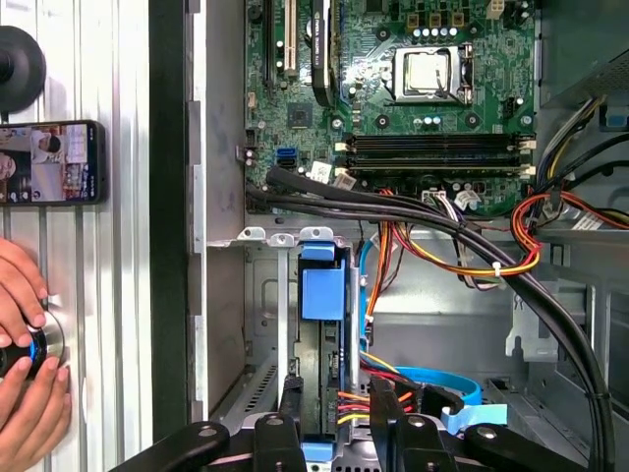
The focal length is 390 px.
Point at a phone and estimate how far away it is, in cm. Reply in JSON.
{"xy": [53, 164], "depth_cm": 37.3}
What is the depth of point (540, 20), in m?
0.327
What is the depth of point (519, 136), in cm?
31.2
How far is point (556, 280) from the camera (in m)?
0.286
